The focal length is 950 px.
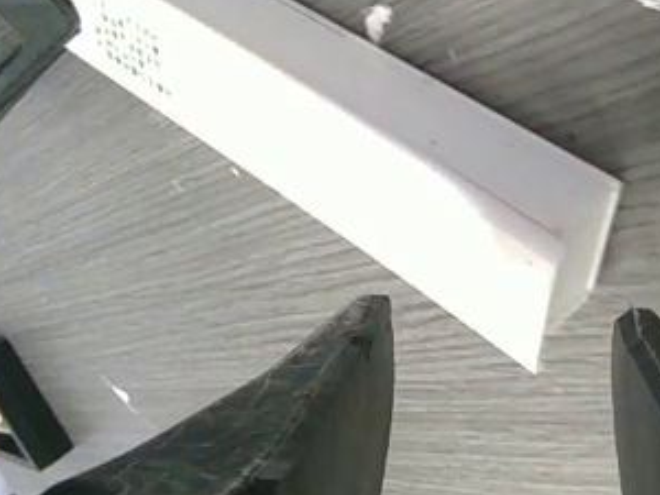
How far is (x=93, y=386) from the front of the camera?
1.496ft

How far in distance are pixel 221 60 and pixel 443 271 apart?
63mm

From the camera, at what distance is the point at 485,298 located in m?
0.17

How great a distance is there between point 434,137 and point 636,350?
6.8 cm

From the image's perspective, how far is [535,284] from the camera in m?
0.16

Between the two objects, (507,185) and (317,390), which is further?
(507,185)

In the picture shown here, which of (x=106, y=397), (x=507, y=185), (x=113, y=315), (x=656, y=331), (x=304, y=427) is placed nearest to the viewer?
(x=304, y=427)

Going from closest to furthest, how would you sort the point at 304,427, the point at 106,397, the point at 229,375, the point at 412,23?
the point at 304,427, the point at 412,23, the point at 229,375, the point at 106,397

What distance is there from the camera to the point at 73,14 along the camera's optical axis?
0.23 metres

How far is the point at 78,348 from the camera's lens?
440 mm

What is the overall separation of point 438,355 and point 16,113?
192 mm

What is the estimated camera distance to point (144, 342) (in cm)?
37.7

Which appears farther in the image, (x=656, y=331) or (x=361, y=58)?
(x=361, y=58)

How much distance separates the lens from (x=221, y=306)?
0.31 meters

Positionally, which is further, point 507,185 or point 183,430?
point 507,185

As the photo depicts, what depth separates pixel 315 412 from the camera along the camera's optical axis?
0.327 ft

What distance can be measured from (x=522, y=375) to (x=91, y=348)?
10.04 inches

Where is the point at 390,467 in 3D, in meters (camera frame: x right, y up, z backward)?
(0.019, -0.065, -0.283)

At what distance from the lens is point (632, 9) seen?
0.14 meters

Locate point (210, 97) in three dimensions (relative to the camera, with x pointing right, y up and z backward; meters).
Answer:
(-0.024, 0.031, -0.205)

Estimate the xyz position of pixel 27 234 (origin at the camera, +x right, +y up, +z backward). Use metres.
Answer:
(-0.117, 0.006, -0.410)

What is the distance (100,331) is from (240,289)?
12.9cm

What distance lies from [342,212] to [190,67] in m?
0.05
